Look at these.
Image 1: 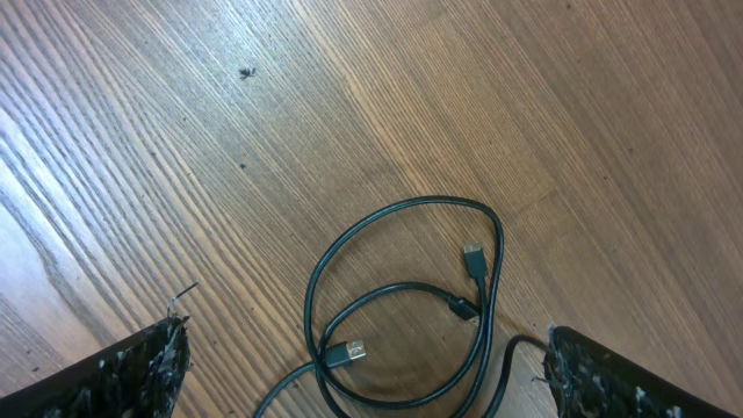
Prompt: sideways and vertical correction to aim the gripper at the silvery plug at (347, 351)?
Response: Left: 1.9 centimetres, then down: 15.2 centimetres.

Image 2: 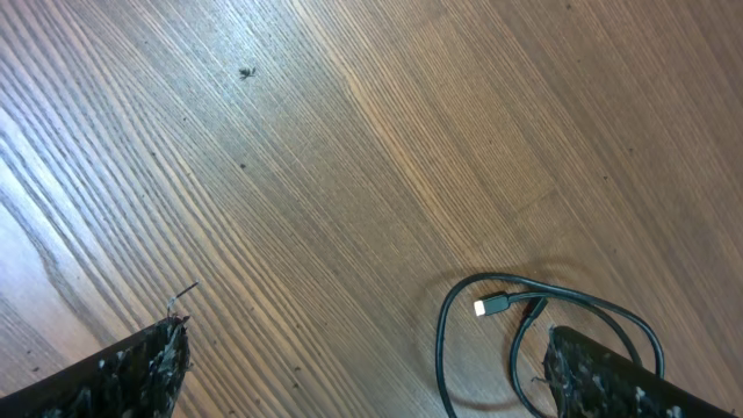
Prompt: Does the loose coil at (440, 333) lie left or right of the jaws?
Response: Right.

